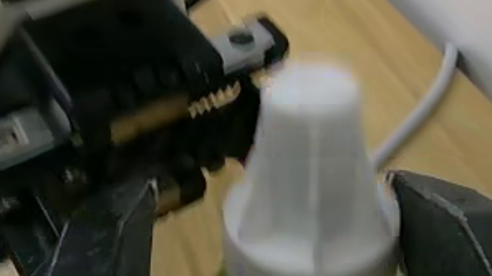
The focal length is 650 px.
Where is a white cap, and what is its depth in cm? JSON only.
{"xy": [308, 214], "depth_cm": 8.7}
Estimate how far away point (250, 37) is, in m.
0.146
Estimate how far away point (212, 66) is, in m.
0.132
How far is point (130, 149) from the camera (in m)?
0.146
